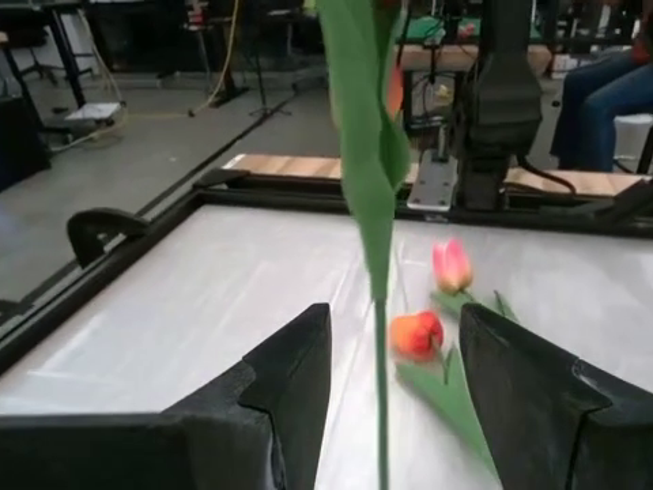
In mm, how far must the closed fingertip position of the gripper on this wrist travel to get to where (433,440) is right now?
206

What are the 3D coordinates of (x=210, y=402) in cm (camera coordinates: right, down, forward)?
(-1.6, 2.2, 6.2)

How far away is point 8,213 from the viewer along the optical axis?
2611mm

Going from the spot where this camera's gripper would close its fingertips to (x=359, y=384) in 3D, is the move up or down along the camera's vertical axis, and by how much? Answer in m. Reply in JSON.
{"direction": "down", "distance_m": 0.083}

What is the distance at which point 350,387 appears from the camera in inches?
12.65

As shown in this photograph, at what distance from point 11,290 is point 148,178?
1140 millimetres

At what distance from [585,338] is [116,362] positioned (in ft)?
1.243

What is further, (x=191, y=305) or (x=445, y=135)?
(x=445, y=135)

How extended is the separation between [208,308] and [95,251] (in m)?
0.204

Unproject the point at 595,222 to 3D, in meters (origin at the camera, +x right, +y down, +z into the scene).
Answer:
(0.294, -0.025, 0.461)

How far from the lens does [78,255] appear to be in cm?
53.1

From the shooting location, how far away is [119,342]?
383 mm

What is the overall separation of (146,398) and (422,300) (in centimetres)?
23.8

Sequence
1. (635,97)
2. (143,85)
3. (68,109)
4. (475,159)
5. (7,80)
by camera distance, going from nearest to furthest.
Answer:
(475,159), (635,97), (7,80), (68,109), (143,85)

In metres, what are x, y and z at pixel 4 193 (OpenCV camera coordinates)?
(-1.986, -0.316, 2.844)

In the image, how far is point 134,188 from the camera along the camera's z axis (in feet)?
9.100

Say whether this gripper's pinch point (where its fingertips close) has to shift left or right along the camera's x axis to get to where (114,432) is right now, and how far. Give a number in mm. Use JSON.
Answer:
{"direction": "left", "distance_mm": 34}

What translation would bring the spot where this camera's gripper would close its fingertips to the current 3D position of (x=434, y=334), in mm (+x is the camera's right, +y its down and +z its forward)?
(65, 48, 222)

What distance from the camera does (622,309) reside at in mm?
364

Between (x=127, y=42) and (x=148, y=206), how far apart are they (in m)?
3.244

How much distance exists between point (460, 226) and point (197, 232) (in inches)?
12.22

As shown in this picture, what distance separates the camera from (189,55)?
4804 millimetres

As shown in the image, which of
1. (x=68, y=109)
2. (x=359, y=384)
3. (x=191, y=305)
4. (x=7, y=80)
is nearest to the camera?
(x=359, y=384)

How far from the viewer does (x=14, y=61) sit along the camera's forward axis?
10.020 feet

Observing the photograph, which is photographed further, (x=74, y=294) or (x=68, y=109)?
(x=68, y=109)

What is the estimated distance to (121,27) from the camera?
4793 mm
